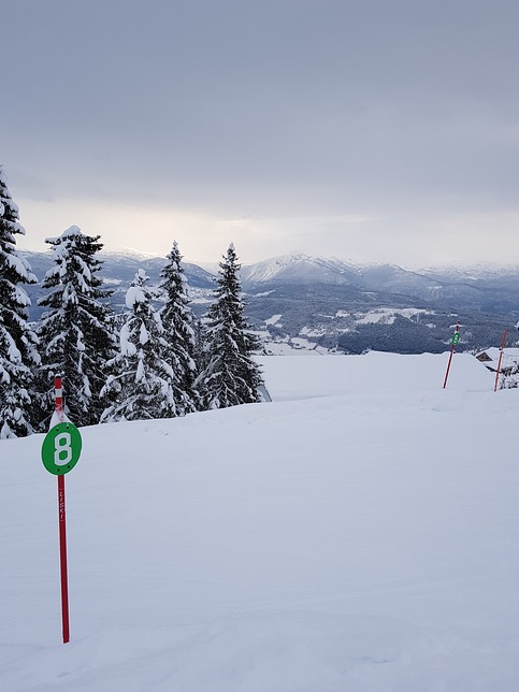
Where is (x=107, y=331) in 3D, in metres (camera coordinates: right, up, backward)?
(-7.56, 0.71, -20.94)

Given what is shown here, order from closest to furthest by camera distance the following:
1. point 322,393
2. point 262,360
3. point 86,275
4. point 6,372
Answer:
point 6,372 < point 86,275 < point 322,393 < point 262,360

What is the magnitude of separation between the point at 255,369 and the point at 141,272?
10.2 metres

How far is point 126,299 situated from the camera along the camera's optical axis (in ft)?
62.9

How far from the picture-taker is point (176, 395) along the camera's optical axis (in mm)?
22841

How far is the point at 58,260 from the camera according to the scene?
19.0 meters

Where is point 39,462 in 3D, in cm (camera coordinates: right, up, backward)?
(-548, -291, -1039)

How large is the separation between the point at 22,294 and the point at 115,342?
5.35 metres

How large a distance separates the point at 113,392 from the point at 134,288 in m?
5.49

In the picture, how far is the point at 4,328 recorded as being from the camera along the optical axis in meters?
17.1

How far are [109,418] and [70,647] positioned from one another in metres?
17.2

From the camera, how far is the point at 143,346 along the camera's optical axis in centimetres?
1998

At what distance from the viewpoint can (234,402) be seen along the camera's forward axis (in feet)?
80.1

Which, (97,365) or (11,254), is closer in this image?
(11,254)

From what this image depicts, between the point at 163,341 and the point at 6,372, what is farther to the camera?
the point at 163,341

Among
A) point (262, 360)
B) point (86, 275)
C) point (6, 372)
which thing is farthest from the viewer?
point (262, 360)

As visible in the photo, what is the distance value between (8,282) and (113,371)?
6197 millimetres

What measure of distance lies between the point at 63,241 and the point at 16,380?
6.56 m

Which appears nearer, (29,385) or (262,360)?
(29,385)

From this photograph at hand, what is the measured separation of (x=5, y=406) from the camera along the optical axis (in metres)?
16.8

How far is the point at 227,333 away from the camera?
25.0 metres

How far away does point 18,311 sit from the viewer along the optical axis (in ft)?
58.1

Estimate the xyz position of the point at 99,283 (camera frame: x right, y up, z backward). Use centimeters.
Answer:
(-772, 302, -2030)
